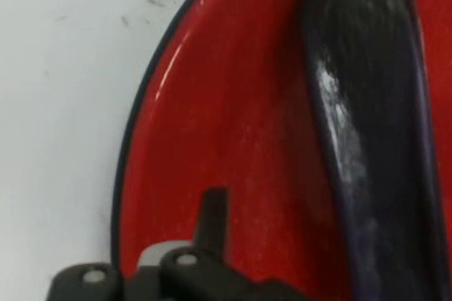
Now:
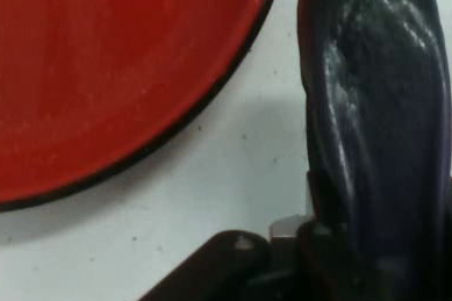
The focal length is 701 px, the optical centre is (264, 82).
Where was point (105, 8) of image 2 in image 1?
out of view
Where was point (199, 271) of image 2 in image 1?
on the gripper
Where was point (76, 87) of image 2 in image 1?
out of view
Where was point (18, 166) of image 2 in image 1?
out of view
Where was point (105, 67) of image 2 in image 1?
out of view
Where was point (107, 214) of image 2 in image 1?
out of view
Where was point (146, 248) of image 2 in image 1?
out of view
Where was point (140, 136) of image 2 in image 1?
out of view
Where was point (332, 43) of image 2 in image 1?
moved
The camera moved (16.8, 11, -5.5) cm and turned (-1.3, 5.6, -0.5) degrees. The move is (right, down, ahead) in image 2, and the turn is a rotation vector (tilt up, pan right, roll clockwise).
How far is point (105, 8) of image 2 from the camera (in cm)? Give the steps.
In image 1: out of view, so can't triangulate
Estimated depth ≈ 27.9 cm
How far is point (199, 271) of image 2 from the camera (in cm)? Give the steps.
In image 1: it moves with the camera, so can't triangulate
Estimated depth ≈ 12.2 cm
